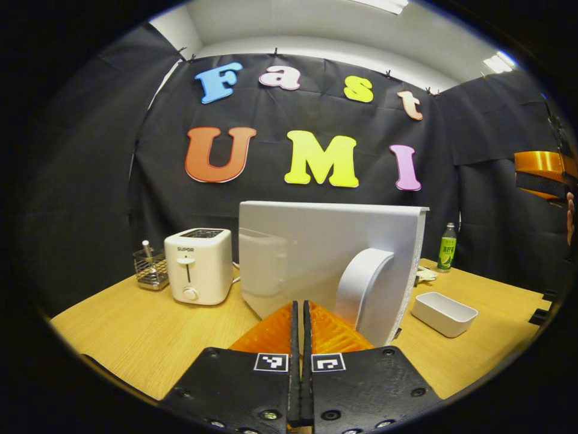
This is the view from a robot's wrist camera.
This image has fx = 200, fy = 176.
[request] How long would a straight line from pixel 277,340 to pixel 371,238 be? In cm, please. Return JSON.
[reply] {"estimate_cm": 10.2}
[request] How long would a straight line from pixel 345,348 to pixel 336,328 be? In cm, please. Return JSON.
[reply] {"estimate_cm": 2.2}
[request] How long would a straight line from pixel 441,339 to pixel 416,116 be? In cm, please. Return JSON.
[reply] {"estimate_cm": 122.6}
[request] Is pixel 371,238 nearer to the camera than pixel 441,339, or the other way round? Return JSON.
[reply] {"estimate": "pixel 371,238"}
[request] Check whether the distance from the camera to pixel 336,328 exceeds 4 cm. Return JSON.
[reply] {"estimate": true}
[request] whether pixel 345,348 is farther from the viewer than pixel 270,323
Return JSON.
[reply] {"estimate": false}
